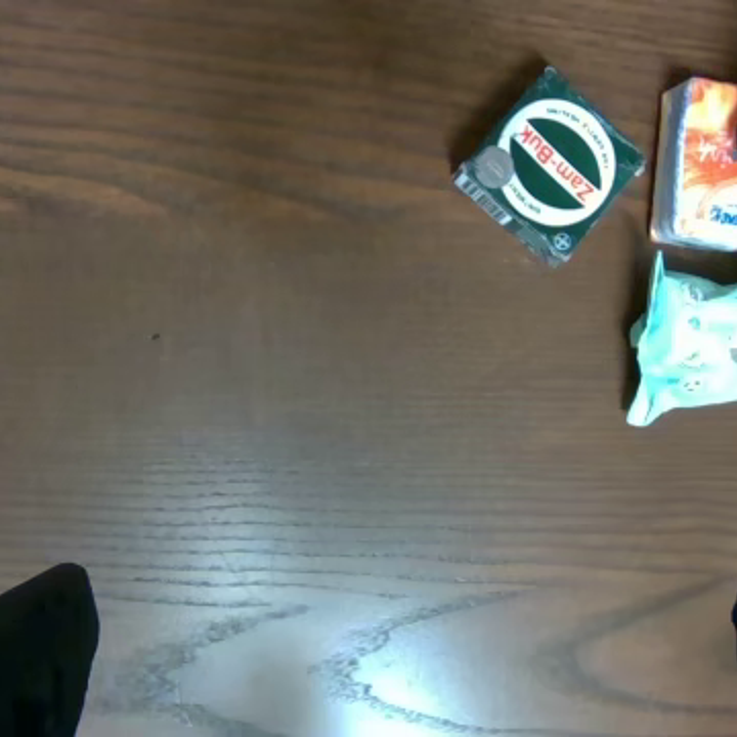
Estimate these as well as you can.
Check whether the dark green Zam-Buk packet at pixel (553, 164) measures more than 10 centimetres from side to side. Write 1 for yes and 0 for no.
0

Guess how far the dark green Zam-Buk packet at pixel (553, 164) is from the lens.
0.297 metres.

